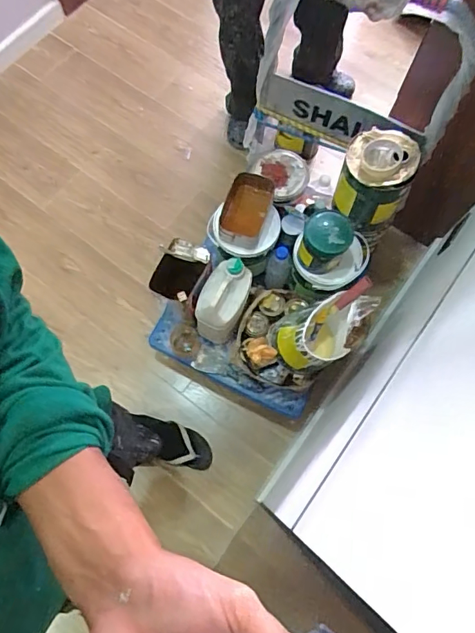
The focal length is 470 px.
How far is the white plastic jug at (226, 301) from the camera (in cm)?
119.1
